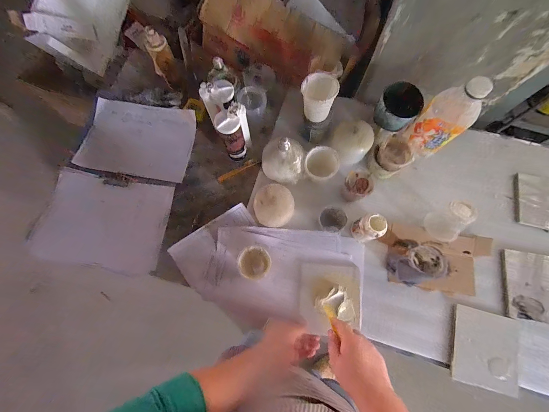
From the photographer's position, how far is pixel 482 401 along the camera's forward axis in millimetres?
1209

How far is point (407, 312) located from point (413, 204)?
0.257 meters

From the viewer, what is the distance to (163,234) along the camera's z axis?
58.4 cm

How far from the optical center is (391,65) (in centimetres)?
59.3

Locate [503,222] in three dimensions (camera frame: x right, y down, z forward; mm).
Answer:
(563, 42, 578)

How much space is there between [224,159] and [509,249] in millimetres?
725

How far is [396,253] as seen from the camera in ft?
1.842

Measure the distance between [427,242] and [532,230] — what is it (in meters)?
0.261

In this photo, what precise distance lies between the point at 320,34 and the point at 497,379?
90.8 cm

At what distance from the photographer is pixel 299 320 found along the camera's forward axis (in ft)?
1.720

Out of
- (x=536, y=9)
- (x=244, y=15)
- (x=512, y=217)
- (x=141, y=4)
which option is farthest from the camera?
(x=141, y=4)

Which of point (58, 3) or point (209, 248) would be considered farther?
point (58, 3)

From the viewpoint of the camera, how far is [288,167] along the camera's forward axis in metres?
0.562

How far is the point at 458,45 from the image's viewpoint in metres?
0.514

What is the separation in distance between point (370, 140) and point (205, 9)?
1.901ft

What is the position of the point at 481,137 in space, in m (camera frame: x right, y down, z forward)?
(0.552, -0.183, 0.628)

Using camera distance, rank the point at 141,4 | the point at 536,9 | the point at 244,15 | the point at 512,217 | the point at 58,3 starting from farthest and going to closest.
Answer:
the point at 141,4 > the point at 58,3 > the point at 244,15 > the point at 512,217 > the point at 536,9

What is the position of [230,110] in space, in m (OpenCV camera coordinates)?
(-0.093, -0.198, 0.492)

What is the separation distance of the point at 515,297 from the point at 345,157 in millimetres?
496

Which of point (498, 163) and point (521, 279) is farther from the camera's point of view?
point (498, 163)

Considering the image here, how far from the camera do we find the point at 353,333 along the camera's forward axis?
1.370 ft

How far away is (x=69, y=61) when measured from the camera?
100.7 centimetres

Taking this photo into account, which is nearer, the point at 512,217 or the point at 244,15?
the point at 512,217
